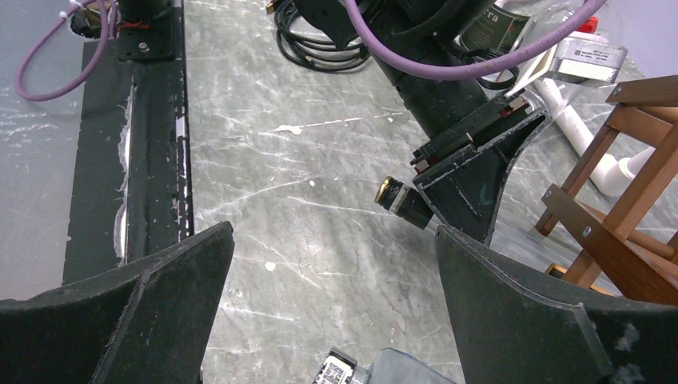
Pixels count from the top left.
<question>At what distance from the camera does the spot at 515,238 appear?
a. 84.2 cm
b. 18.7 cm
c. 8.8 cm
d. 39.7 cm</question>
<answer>d</answer>
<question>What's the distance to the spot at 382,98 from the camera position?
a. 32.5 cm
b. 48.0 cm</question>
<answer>b</answer>
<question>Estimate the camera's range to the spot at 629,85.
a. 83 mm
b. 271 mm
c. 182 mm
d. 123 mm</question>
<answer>b</answer>
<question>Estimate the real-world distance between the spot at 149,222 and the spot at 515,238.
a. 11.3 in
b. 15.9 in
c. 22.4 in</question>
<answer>b</answer>
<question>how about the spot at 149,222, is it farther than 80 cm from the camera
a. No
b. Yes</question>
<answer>a</answer>
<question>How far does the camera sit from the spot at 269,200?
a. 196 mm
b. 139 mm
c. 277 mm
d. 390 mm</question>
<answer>d</answer>
